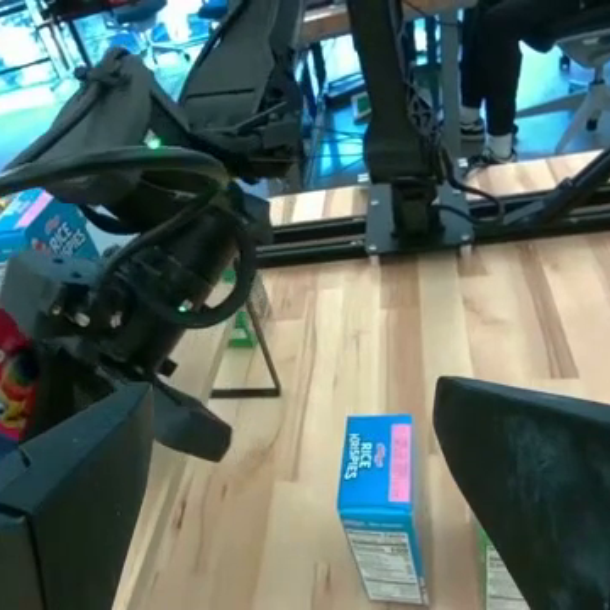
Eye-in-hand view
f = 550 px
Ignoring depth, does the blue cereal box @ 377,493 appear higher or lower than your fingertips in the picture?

lower

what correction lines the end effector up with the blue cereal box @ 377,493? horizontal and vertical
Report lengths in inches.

2.9 inches to the right, then 6.4 inches down

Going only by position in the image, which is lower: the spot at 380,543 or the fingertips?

the spot at 380,543

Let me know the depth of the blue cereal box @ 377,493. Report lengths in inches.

13.1 inches

